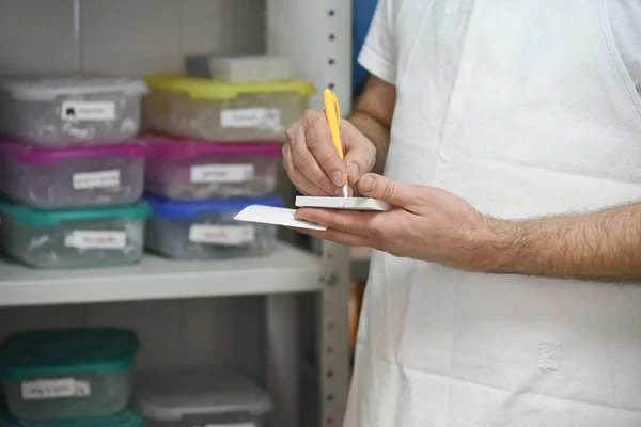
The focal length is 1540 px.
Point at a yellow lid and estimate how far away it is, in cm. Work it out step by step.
Position in the image: (224, 87)
Edges: (147, 84), (314, 89)
Size in the image = sqrt((314 - 147)**2 + (89 - 84)**2) = 167 px
True size ~ 24.1 cm
Distance from the camera = focal length * true size / size in the image = 1540 * 24.1 / 167 = 222.2 cm
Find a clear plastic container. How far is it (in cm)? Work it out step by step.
Position in the image: (222, 107)
Edges: (143, 107), (306, 107)
Size in the image = 306 - 143 = 163 px
True size ~ 23.7 cm
Distance from the camera = focal length * true size / size in the image = 1540 * 23.7 / 163 = 223.9 cm
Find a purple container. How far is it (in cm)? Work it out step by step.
Position in the image: (212, 169)
Edges: (146, 170), (278, 169)
Size in the image = sqrt((278 - 146)**2 + (170 - 169)**2) = 132 px
True size ~ 19.3 cm
Distance from the camera = focal length * true size / size in the image = 1540 * 19.3 / 132 = 225.2 cm
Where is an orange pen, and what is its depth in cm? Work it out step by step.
Position in the image: (334, 128)
Edges: (328, 89), (347, 196)
Size in the image = sqrt((347 - 328)**2 + (196 - 89)**2) = 109 px
True size ~ 12.8 cm
Distance from the camera = focal length * true size / size in the image = 1540 * 12.8 / 109 = 180.8 cm
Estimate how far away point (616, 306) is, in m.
1.751
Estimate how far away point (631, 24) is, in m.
1.720
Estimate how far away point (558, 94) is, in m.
1.754
